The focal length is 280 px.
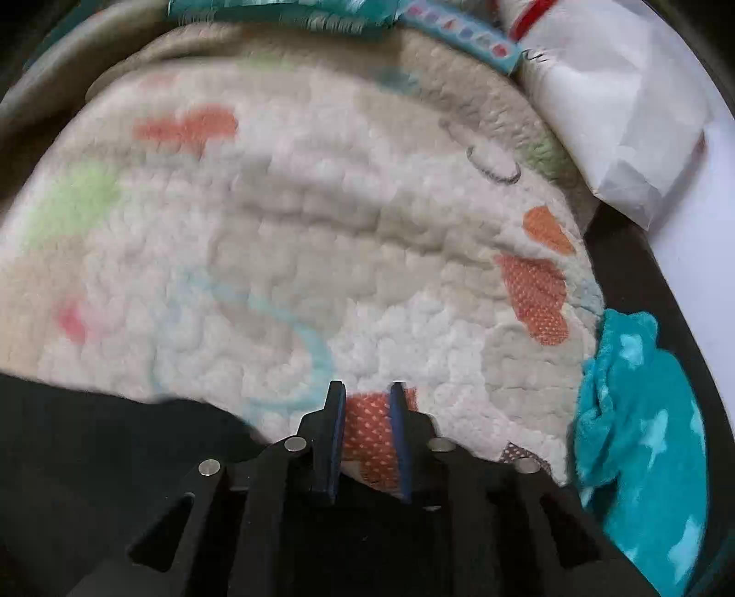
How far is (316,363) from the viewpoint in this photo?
0.143 m

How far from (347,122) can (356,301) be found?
0.531 feet

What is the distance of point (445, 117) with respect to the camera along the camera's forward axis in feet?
0.835

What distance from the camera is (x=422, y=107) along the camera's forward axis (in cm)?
25.0

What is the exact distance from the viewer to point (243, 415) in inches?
4.83

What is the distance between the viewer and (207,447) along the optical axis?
0.101 meters

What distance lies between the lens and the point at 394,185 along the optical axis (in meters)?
0.171

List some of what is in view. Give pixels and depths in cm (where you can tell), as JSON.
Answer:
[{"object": "blanket", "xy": [322, 230], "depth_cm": 16.4}, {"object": "white bag", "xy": [611, 115]}, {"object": "teal fleece", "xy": [643, 436]}, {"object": "pants", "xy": [115, 441]}]

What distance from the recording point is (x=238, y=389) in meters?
0.126

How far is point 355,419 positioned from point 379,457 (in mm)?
25

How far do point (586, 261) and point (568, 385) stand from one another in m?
0.171

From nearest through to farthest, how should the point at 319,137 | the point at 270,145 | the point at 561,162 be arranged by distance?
the point at 270,145, the point at 319,137, the point at 561,162

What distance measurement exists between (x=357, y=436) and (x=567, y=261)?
250 mm

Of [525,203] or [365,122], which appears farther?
[525,203]

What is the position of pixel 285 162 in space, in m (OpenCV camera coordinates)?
(-0.048, -0.095, 0.152)

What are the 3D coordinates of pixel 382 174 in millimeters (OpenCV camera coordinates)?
(13, -98, 179)

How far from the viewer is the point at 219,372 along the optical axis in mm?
125

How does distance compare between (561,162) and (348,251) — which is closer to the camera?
(348,251)
